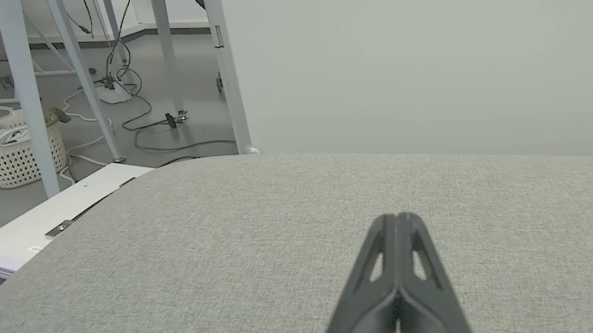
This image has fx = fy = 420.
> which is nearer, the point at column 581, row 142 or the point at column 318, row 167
point at column 318, row 167
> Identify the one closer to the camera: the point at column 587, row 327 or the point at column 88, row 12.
point at column 587, row 327
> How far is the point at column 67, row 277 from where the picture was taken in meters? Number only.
0.354
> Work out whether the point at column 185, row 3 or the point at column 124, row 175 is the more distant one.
point at column 185, row 3
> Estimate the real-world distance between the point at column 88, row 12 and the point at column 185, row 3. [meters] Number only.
0.523
